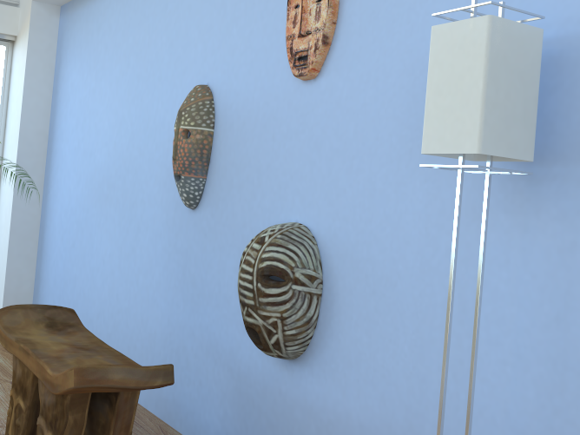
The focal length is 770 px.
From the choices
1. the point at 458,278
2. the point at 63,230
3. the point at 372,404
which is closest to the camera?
the point at 458,278

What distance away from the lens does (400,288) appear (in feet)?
7.26

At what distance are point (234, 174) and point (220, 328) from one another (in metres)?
0.61

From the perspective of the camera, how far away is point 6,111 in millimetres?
5356

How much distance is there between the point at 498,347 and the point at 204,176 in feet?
5.31

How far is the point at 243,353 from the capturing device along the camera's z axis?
2.89 m

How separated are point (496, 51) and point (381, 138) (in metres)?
0.67

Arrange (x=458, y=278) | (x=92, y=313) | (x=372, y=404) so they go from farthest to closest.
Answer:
(x=92, y=313) > (x=372, y=404) > (x=458, y=278)

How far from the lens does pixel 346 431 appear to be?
93.5 inches

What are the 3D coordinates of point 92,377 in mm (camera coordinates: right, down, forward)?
(-555, 448, 2155)

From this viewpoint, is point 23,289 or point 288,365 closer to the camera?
point 288,365

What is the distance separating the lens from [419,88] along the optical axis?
2.19 m

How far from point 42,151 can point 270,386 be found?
3.08m

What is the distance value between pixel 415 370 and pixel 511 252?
455 mm

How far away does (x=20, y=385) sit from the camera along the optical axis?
269 centimetres

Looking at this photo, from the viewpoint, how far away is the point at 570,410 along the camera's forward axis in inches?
69.2

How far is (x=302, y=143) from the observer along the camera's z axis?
104 inches

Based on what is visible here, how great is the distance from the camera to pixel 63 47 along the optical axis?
500 cm

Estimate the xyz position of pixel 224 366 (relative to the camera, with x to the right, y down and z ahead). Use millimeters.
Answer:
(-254, 575, 2996)

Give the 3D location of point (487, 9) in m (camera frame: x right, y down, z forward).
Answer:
(0.51, -0.54, 2.00)

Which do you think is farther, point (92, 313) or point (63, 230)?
point (63, 230)

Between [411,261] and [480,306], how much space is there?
0.38 m

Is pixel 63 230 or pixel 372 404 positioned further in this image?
pixel 63 230
